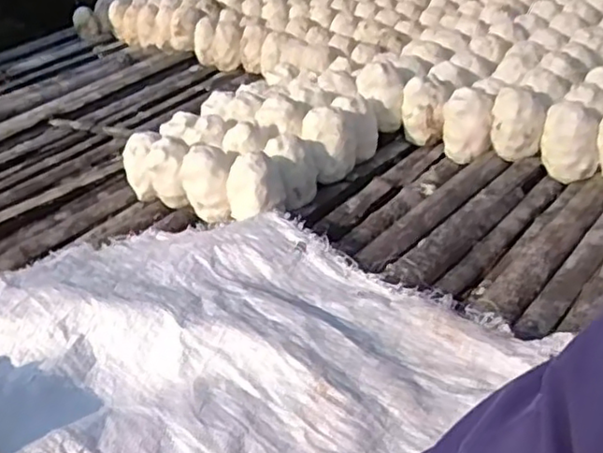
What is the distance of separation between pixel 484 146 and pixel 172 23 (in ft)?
2.69

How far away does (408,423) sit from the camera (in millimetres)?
645

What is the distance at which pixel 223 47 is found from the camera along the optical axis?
1.44 meters

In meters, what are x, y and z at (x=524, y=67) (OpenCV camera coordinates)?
(0.356, -0.253, 1.064)

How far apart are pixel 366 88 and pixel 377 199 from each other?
8.11 inches

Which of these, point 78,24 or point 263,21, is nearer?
point 263,21

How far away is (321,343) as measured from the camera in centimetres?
71.5

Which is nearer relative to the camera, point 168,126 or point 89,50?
point 168,126

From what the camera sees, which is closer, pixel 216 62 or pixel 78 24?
pixel 216 62

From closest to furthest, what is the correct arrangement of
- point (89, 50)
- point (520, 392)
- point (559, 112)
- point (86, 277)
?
point (520, 392) → point (86, 277) → point (559, 112) → point (89, 50)

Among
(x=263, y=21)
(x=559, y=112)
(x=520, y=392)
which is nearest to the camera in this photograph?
(x=520, y=392)

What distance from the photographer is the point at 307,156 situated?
3.144ft

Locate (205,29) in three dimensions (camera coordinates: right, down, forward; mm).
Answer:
(-210, -429, 1470)

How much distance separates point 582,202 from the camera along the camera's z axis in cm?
90.7

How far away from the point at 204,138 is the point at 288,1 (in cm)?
62.2

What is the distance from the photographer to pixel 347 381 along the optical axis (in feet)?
2.25

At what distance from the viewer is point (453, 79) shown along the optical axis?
42.80 inches

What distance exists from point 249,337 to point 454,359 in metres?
0.22

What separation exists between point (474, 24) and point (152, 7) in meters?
0.77

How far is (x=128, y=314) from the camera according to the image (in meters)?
0.76

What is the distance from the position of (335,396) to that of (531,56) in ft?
2.30

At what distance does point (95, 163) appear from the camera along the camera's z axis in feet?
3.95

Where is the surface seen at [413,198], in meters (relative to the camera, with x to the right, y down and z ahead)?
(0.163, -0.040, 0.971)
